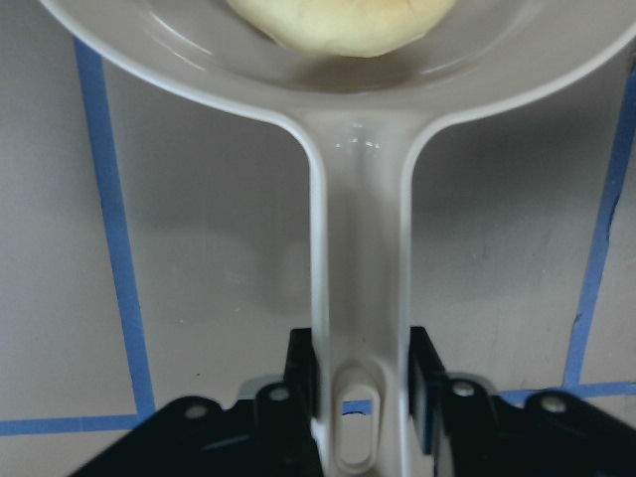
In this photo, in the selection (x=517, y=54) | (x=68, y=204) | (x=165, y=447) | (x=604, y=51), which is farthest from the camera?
(x=68, y=204)

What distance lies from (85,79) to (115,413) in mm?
167

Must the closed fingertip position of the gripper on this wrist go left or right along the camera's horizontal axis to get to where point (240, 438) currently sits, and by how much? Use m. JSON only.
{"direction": "left", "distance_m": 0.030}

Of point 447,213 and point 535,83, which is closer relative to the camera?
point 535,83

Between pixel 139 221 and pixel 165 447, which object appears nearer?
pixel 165 447

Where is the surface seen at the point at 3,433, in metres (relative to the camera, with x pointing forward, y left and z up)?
(0.241, 0.169, -0.103)

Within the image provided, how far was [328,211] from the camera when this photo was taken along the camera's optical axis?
5.78 inches

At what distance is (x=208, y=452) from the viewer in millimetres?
99

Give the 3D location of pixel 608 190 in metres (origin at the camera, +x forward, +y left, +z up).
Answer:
(0.225, -0.137, 0.023)

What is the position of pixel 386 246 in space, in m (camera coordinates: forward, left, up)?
(0.149, -0.019, -0.003)

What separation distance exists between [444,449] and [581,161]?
175mm

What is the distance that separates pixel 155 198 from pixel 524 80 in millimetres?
155

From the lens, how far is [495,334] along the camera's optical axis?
0.813ft

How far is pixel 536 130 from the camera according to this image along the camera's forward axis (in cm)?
21.2

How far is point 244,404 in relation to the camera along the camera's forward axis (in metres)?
0.11

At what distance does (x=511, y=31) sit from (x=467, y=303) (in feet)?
0.42

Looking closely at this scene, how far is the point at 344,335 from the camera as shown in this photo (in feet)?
0.50

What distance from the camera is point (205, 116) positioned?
7.78 inches

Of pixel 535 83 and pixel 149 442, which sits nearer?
pixel 149 442

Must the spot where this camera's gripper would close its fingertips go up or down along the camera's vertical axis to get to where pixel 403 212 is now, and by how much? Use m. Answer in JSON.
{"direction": "up", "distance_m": 0.047}

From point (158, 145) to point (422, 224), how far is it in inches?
4.92

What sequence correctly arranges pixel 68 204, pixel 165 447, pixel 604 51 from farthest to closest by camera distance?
1. pixel 68 204
2. pixel 604 51
3. pixel 165 447

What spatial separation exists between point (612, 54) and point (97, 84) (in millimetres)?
188

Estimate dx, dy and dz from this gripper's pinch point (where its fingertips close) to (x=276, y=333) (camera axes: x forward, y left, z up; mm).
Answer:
(77, 37, -10)

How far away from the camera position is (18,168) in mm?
198

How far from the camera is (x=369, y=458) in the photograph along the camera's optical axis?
15.3cm

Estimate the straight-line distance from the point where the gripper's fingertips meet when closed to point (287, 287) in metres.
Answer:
0.08
